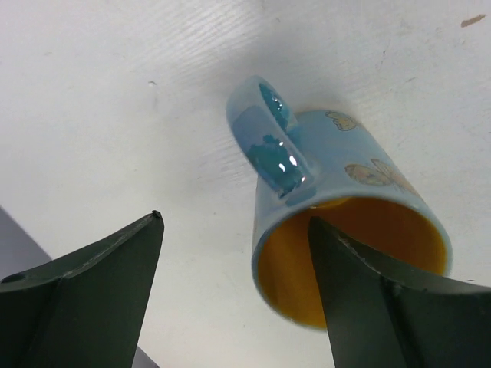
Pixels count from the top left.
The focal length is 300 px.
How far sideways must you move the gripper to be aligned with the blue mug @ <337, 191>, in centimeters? Right by 4.0 cm
